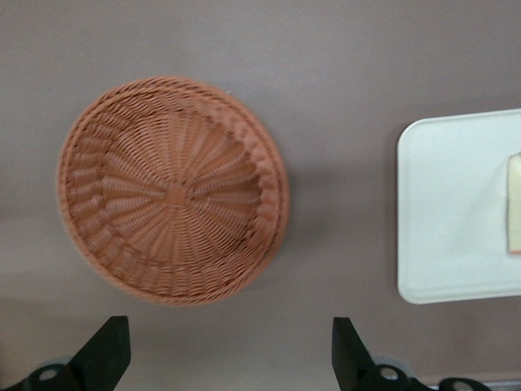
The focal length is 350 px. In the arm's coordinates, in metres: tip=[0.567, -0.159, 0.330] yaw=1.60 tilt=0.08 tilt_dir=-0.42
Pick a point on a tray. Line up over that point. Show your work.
Tray: at (452, 215)
Where the gripper would land: (257, 194)
Error right in the image ≈ 0.274 m
Error up in the image ≈ -0.034 m
Image right, in the arm's axes = (cos(yaw), sin(yaw)) = (cos(1.60), sin(1.60)) = (-0.029, 1.000)
Image up, in the arm's axes = (-sin(yaw), cos(yaw)) = (-1.000, -0.029)
Move = error right · image right + error up · image up = 0.274 · (-0.029, 1.000) + (-0.034) · (-1.000, -0.029) = (0.026, 0.275) m
Target = tip + move = (0.567, -0.159) + (0.026, 0.275) = (0.593, 0.116) m
Distance to move = √(0.026² + 0.275²) = 0.276 m
Lined up to begin with (within 0.02 m)? 0.276 ≥ 0.02, so no
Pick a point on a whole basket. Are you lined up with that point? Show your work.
Whole basket: at (172, 189)
Where the gripper would land: (257, 194)
Error right in the image ≈ -0.115 m
Error up in the image ≈ 0.007 m
Image right, in the arm's axes = (cos(yaw), sin(yaw)) = (cos(1.60), sin(1.60)) = (-0.029, 1.000)
Image up, in the arm's axes = (-sin(yaw), cos(yaw)) = (-1.000, -0.029)
Move = error right · image right + error up · image up = -0.115 · (-0.029, 1.000) + 0.007 · (-1.000, -0.029) = (-0.004, -0.115) m
Target = tip + move = (0.567, -0.159) + (-0.004, -0.115) = (0.563, -0.274) m
Distance to move = √((-0.004)² + (-0.115)²) = 0.115 m
Lined up (within 0.02 m)? 0.115 ≥ 0.02, so no
